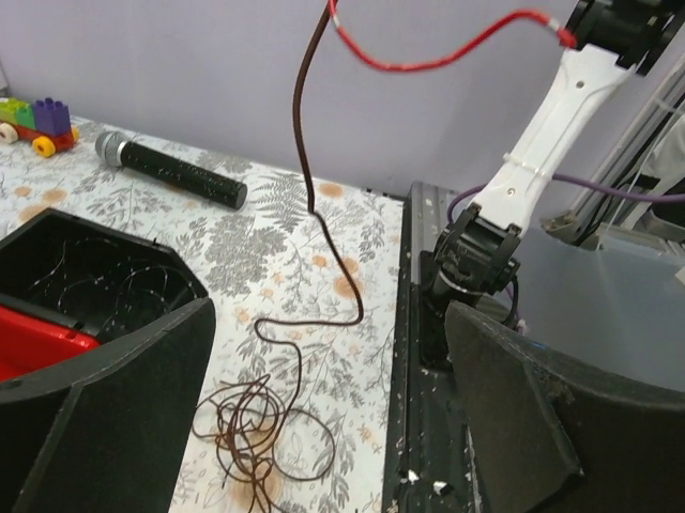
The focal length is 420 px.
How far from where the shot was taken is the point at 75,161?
61.7cm

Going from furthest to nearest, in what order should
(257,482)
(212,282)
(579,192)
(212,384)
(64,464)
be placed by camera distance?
(579,192)
(212,282)
(212,384)
(257,482)
(64,464)

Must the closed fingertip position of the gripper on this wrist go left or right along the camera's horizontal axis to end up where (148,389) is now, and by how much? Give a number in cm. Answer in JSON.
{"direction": "left", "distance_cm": 4.2}

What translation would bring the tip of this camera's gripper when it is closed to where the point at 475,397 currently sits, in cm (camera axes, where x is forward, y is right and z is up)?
(-3.1, 4.1, -2.1)

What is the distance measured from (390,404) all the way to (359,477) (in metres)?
0.084

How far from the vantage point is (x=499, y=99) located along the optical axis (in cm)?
64.3

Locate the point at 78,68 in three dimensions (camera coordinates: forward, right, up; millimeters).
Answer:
(695, -428, 321)

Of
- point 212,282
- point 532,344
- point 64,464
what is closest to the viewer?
point 64,464

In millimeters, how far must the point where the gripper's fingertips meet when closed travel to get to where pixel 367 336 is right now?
351

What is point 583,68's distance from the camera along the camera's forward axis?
1.317 ft

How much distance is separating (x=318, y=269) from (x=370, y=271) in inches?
2.85

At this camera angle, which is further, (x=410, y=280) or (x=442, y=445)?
(x=410, y=280)

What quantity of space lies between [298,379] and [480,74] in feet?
1.679

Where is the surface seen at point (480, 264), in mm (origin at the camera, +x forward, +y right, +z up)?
(437, 152, -4)

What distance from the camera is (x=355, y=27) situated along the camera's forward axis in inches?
23.71

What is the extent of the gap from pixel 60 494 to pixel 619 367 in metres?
0.628

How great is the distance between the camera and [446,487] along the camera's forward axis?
1.242 feet

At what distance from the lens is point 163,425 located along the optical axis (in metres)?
0.106

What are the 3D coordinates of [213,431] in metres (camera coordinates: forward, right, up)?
(0.377, -0.109, -0.154)

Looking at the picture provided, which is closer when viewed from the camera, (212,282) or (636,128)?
(212,282)

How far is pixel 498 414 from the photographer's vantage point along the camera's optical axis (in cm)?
10.2

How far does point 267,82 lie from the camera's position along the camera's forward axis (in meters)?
0.670

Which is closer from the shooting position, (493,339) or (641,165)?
(493,339)

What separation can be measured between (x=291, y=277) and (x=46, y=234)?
26.7 centimetres

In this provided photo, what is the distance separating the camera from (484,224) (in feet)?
1.440

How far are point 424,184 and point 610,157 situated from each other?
0.965 feet

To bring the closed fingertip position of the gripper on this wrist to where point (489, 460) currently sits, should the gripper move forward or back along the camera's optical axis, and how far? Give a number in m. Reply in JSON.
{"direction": "back", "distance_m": 0.041}
